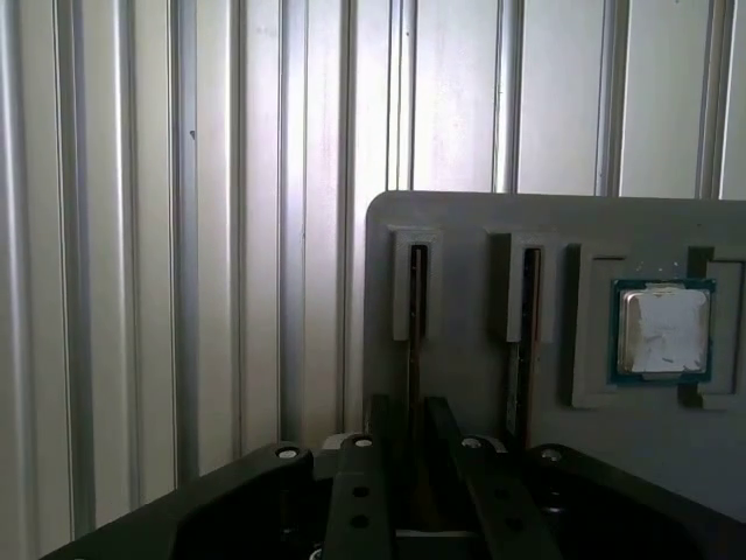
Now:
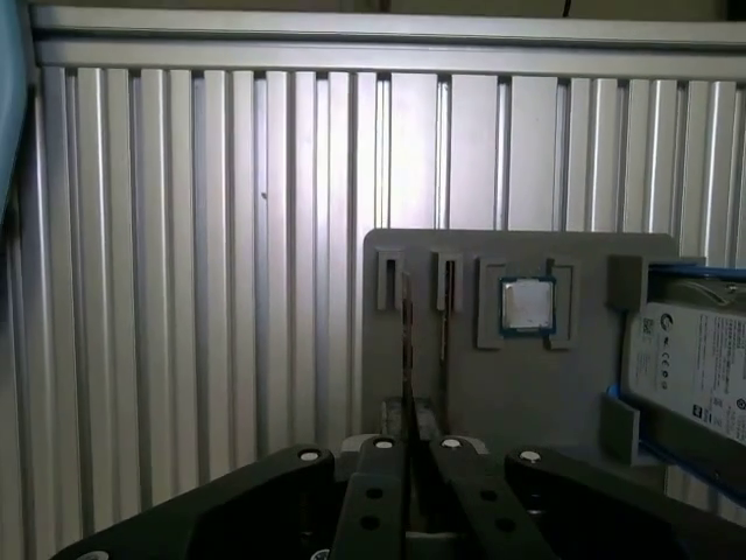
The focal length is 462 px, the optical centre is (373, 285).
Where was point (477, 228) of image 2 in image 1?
[569, 192]
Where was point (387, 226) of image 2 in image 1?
[408, 188]
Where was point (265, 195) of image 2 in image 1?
[193, 127]
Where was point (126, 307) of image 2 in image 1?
out of view
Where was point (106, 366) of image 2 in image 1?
out of view
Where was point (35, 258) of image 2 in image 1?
out of view
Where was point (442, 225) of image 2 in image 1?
[503, 188]
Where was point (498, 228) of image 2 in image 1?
[599, 193]
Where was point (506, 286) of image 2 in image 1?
[627, 296]
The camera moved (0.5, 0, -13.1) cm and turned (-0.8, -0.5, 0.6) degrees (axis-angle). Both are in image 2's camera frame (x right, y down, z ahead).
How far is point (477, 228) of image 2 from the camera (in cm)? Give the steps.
In image 1: (569, 192)
Lens distortion: small
Without the rotation = (569, 192) rotated by (0.8, 0.5, -0.6) degrees = (573, 183)
Disparity in x = 573 - 477 = 96 px
Pixels from centre = 573 - 373 = 200 px
Depth = (focal length * move right - pixels from centre * move ahead) / disparity = (462 * 0.5 - 200 * (-13.1)) / 96 = (231 - (-2620)) / 96 = 2851 / 96 = 29.7 cm
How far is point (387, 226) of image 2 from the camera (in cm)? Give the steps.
In image 1: (408, 188)
Lens distortion: small
Without the rotation = (408, 188) rotated by (0.8, 0.5, -0.6) degrees = (411, 181)
Disparity in y = 181 - 226 = -45 px
Pixels from centre = 181 - 285 = -104 px
Depth = (focal length * move down - pixels from centre * move ahead) / disparity = (462 * 0 - (-104) * (-13.1)) / (-45) = (0 - 1362.4) / (-45) = -1362.4 / (-45) = 30.3 cm
